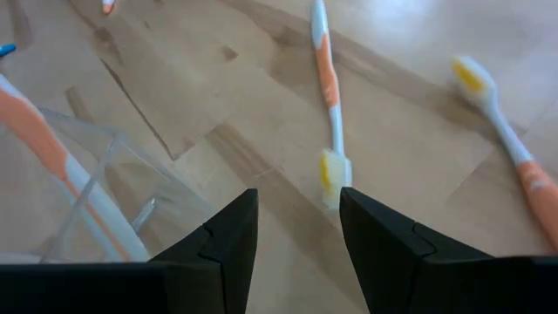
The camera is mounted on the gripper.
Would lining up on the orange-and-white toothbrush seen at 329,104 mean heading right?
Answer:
Yes
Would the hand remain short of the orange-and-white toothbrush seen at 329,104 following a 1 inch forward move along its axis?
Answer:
Yes
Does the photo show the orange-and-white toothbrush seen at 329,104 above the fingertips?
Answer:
Yes
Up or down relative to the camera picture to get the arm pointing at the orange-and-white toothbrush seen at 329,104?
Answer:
up
